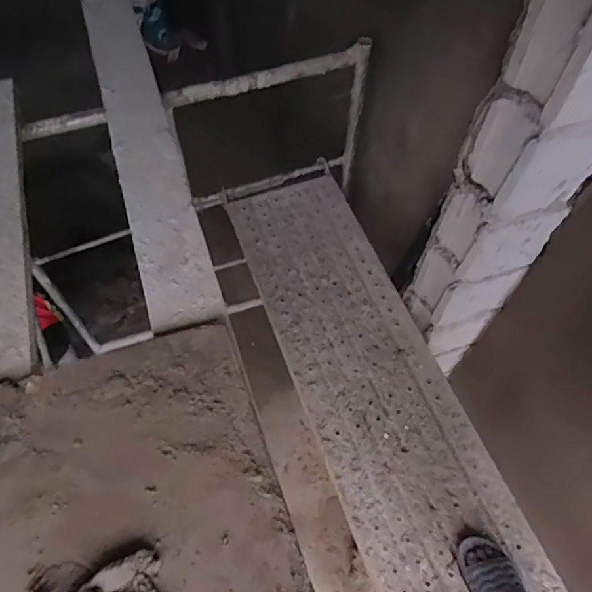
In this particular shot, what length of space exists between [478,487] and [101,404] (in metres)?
0.940

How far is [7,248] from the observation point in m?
1.039

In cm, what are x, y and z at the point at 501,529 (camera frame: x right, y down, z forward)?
(49.4, 56.5, 116.8)

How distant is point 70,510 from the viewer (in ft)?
2.388

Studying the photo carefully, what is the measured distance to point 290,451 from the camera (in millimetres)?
2379

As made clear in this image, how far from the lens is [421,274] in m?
1.419

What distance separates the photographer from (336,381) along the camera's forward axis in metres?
1.381

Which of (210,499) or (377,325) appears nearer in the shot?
(210,499)

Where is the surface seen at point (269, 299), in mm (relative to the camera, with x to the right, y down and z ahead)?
(-86, 15, 1557)

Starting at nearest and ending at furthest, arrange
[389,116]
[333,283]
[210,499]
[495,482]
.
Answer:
[210,499] → [495,482] → [333,283] → [389,116]

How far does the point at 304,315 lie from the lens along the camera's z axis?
4.902 ft

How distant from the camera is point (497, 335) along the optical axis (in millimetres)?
1459

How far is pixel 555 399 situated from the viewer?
1.435 metres

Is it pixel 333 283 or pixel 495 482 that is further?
pixel 333 283

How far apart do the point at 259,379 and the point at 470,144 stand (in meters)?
1.748

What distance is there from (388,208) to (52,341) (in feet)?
4.421

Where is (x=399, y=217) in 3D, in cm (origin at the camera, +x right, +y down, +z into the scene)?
(36.7, -27.7, 177.6)

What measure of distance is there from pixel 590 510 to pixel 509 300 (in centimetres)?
62.3

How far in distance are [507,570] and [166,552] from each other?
80.9cm

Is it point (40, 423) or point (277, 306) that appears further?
point (277, 306)

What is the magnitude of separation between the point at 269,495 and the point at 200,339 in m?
0.308

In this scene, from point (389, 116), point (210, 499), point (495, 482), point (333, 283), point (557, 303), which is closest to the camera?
point (210, 499)

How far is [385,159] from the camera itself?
5.794 ft
